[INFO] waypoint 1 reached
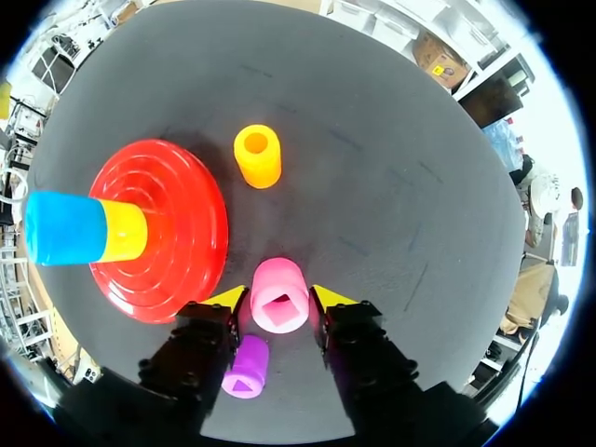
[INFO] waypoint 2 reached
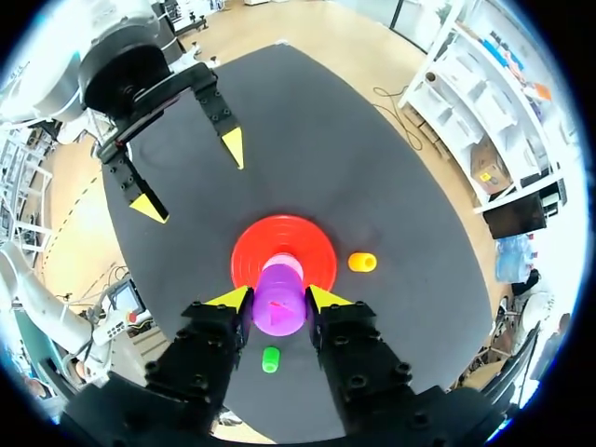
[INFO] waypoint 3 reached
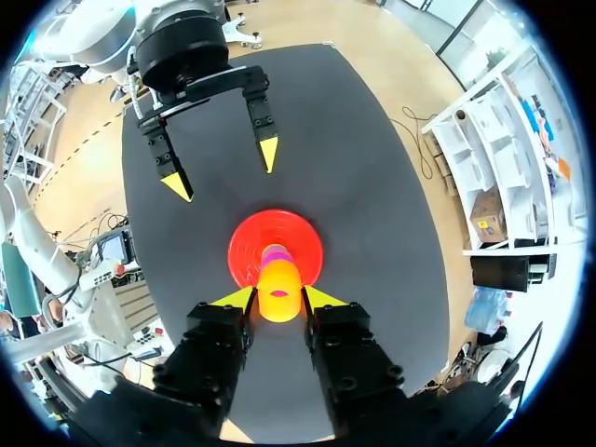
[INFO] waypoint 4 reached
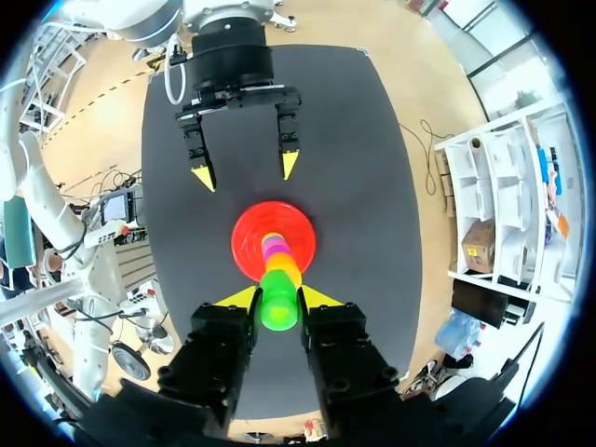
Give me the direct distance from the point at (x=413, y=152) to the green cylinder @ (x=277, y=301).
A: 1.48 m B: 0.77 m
A
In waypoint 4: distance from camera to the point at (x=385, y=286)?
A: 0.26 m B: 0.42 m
B
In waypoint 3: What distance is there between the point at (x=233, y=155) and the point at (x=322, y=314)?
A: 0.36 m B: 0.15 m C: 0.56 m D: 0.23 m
A
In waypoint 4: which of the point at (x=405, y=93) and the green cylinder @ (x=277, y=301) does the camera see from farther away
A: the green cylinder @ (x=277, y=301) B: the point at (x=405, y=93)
B
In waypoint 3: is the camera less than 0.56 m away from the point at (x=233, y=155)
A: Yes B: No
A
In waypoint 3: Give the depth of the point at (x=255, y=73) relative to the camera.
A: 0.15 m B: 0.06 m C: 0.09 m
A
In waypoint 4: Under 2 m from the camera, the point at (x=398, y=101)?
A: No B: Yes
B
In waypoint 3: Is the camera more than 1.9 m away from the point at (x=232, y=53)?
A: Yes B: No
B
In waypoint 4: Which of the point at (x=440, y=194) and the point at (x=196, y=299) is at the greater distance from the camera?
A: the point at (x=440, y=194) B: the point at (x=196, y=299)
A
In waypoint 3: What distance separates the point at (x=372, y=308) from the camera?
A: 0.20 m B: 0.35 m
B
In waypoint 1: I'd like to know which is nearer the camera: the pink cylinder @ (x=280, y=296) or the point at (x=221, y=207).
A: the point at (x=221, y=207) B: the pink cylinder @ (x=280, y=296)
B
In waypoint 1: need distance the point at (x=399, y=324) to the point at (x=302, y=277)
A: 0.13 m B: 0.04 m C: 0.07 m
A
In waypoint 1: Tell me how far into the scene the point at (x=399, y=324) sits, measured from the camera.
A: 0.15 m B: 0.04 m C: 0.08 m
A
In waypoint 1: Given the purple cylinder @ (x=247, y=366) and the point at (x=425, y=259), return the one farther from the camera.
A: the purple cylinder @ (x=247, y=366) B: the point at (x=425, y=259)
B
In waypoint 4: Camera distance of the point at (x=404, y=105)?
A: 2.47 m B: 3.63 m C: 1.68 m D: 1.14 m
D
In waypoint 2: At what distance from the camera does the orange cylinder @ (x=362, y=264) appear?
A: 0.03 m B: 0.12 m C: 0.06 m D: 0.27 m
D
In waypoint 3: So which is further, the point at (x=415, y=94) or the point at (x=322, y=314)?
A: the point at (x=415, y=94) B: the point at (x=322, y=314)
A
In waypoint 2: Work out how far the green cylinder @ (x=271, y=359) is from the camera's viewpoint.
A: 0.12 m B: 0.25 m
B
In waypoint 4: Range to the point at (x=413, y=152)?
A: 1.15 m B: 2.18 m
A
